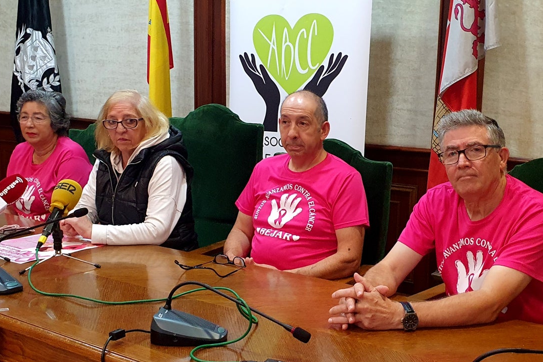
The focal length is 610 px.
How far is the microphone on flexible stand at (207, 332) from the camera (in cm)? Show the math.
Edge pixels: (149, 334), (310, 334)
Real size across the view: about 34.1 cm
Size in pixels = 310 - 149 = 161 px
Depth = focal length * real size / size in pixels = 610 * 34.1 / 161 = 129.2 cm
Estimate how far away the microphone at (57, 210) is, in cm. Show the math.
Edge pixels: (65, 179), (39, 249)
Real size across the view: about 23.7 cm
Size in pixels = sqrt((65 - 39)^2 + (249 - 179)^2) = 75 px
Depth = focal length * real size / size in pixels = 610 * 23.7 / 75 = 192.8 cm
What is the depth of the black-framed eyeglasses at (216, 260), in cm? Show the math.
Edge pixels: (174, 259), (239, 270)
Real size across the view: about 20.3 cm
Size in pixels = sqrt((239 - 174)^2 + (270 - 259)^2) = 66 px
Depth = focal length * real size / size in pixels = 610 * 20.3 / 66 = 187.6 cm
